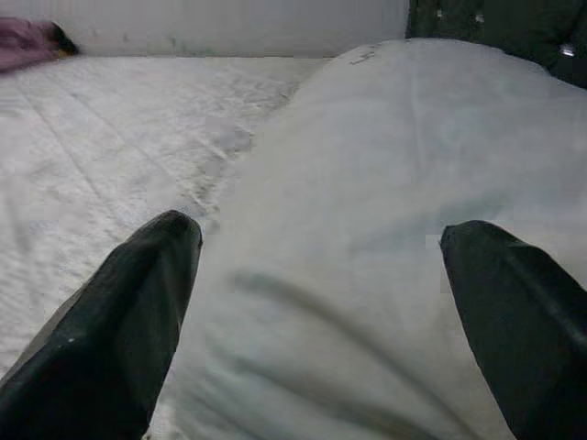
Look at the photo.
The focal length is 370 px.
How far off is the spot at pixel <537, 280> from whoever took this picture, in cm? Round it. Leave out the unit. 7
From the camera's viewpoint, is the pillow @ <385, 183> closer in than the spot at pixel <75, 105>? yes
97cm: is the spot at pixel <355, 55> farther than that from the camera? no
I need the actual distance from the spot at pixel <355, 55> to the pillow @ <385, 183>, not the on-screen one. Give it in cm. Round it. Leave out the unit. 25
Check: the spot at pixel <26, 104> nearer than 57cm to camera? no
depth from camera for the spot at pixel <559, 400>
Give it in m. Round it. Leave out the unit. 0.06
